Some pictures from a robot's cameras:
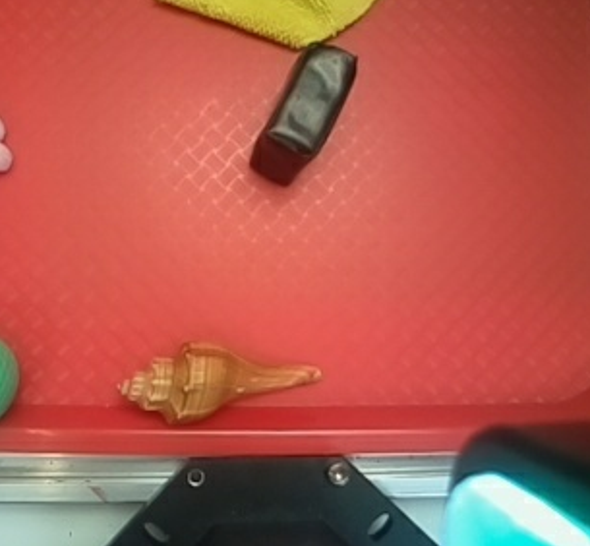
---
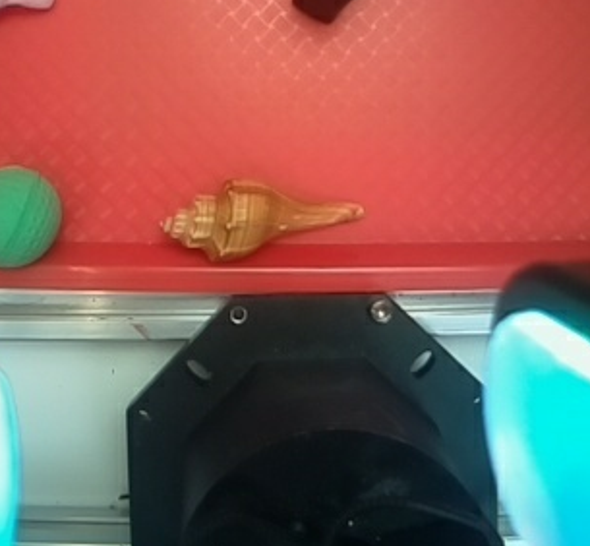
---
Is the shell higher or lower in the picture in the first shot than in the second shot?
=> lower
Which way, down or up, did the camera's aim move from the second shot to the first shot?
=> up
